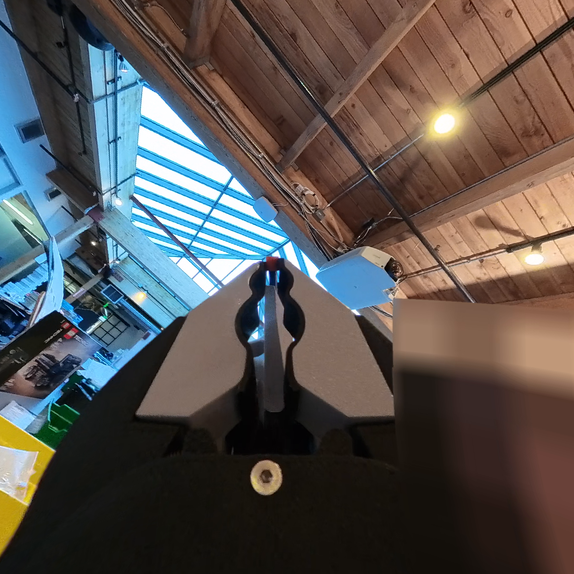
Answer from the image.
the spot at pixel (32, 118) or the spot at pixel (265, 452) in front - The spot at pixel (265, 452).
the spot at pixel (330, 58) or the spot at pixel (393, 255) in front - The spot at pixel (330, 58).
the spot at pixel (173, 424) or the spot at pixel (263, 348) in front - The spot at pixel (173, 424).
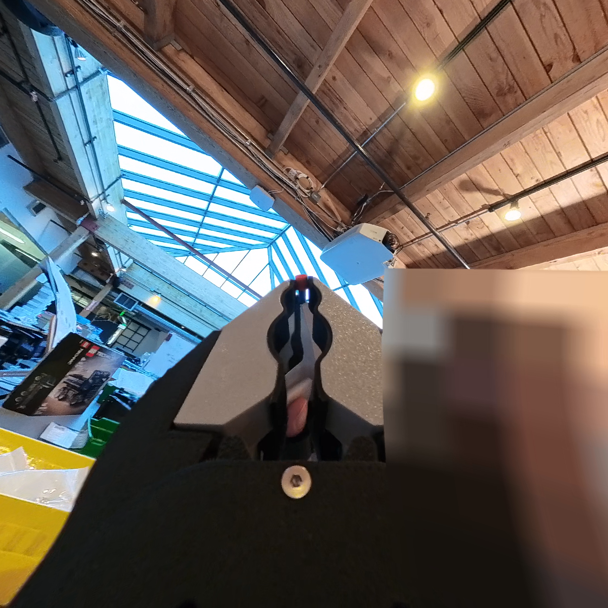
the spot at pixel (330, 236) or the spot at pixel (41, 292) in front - The spot at pixel (330, 236).
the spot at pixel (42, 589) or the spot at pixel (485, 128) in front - The spot at pixel (42, 589).
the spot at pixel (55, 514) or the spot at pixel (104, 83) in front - The spot at pixel (55, 514).
